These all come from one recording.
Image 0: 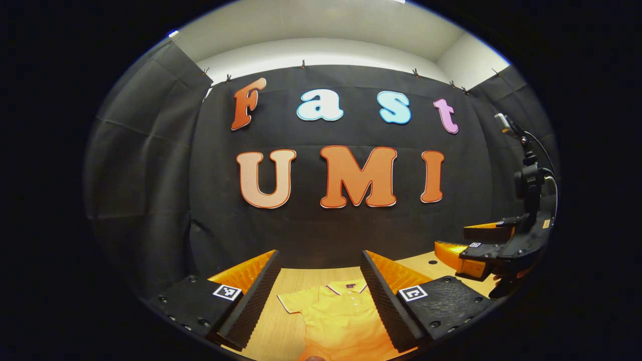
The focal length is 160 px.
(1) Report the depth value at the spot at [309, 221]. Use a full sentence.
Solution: From where the picture was taken, the spot at [309, 221] is about 0.802 meters away.
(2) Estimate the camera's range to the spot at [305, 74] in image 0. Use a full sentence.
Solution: The spot at [305, 74] in image 0 is at a depth of 0.824 meters.
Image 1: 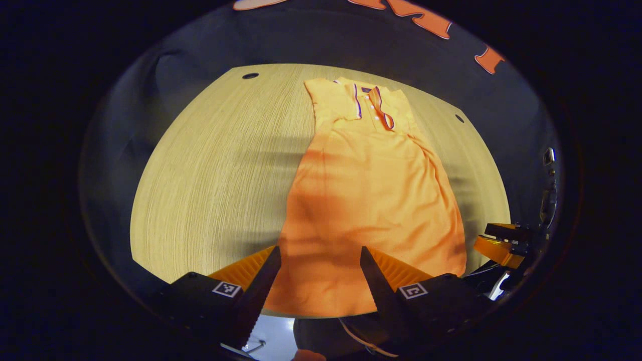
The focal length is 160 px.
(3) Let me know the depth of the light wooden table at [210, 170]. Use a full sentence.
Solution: The light wooden table at [210, 170] appears at a camera distance of 0.220 meters.
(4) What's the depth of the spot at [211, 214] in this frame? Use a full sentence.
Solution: The camera's distance to the spot at [211, 214] comes out to 0.192 meters.
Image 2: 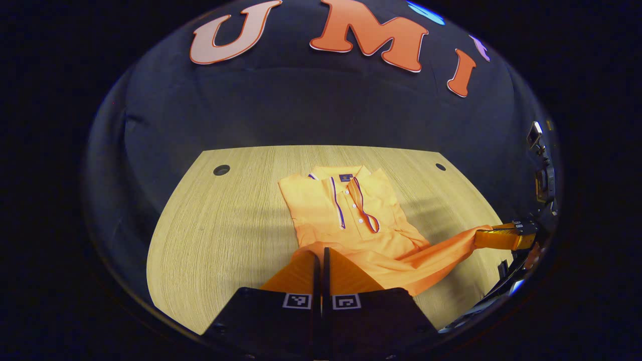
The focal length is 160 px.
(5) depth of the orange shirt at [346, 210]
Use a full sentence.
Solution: The orange shirt at [346, 210] is at a depth of 0.345 meters.
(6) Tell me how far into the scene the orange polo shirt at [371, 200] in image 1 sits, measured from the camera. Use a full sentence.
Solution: The orange polo shirt at [371, 200] in image 1 lies at roughly 0.224 meters from the camera.
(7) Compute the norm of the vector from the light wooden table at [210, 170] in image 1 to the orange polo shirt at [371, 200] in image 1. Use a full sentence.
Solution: The light wooden table at [210, 170] in image 1 and the orange polo shirt at [371, 200] in image 1 are 0.261 meters apart.
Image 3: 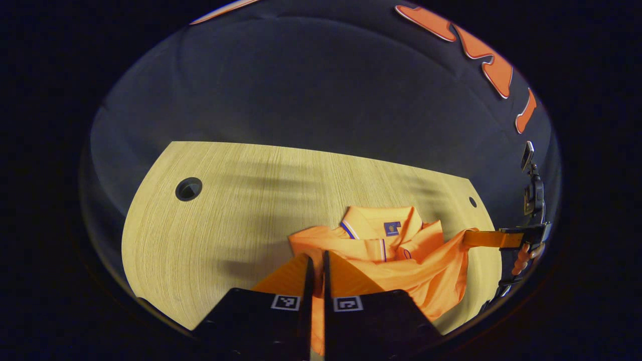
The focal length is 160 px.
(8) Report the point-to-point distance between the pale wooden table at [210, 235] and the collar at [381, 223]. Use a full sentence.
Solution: The straight-line distance between the pale wooden table at [210, 235] and the collar at [381, 223] is 0.281 meters.
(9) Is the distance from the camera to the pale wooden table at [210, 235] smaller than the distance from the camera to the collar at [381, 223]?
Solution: Yes
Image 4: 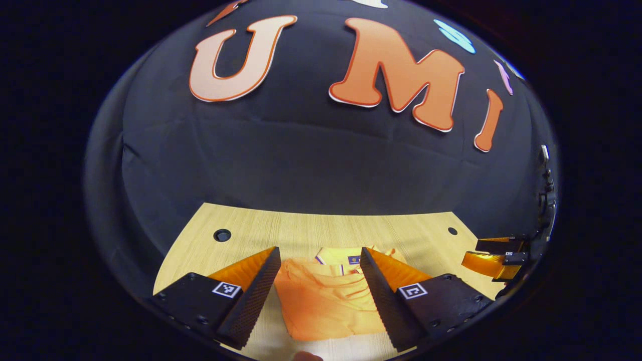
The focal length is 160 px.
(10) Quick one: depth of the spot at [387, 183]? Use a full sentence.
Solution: Along the camera's viewing axis, the spot at [387, 183] is 0.462 meters out.
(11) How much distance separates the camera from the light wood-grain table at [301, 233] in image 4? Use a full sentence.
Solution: The scene depth at the light wood-grain table at [301, 233] in image 4 is 0.450 meters.
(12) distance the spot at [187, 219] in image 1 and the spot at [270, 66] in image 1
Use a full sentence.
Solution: As the crow flies, the spot at [187, 219] in image 1 to the spot at [270, 66] in image 1 is 0.605 meters.
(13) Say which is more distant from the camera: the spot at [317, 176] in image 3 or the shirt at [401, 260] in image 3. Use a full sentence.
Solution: Of the spot at [317, 176] in image 3 and the shirt at [401, 260] in image 3, the one farther from the camera is the spot at [317, 176] in image 3.
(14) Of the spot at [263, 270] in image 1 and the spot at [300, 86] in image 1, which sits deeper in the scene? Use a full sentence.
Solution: Looking at the spot at [263, 270] in image 1 and the spot at [300, 86] in image 1, the one further back is the spot at [300, 86] in image 1.
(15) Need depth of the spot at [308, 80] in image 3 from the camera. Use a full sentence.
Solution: Measured from the camera, the spot at [308, 80] in image 3 is 0.197 meters away.
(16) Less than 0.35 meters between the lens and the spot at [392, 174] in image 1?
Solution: Yes
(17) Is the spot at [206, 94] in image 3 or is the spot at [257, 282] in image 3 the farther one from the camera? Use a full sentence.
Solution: Between the spot at [206, 94] in image 3 and the spot at [257, 282] in image 3, the more distant from the lens is the spot at [206, 94] in image 3.
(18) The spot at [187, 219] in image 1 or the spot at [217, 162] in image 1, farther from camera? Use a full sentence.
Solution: From the camera's viewpoint, the farther of the spot at [187, 219] in image 1 and the spot at [217, 162] in image 1 is the spot at [217, 162] in image 1.
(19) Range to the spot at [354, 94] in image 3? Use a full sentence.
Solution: Measured from the camera, the spot at [354, 94] in image 3 is 0.222 meters away.
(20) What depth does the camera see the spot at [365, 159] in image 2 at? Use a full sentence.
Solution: Looking through the camera, the spot at [365, 159] in image 2 is about 0.543 meters away.
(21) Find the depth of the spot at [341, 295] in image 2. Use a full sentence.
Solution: Measured from the camera, the spot at [341, 295] in image 2 is 0.065 meters away.
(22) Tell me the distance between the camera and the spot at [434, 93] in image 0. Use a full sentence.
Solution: The scene depth at the spot at [434, 93] in image 0 is 0.753 meters.
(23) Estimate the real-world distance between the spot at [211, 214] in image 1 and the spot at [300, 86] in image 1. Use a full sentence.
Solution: The actual distance between the spot at [211, 214] in image 1 and the spot at [300, 86] in image 1 is close to 0.395 meters.
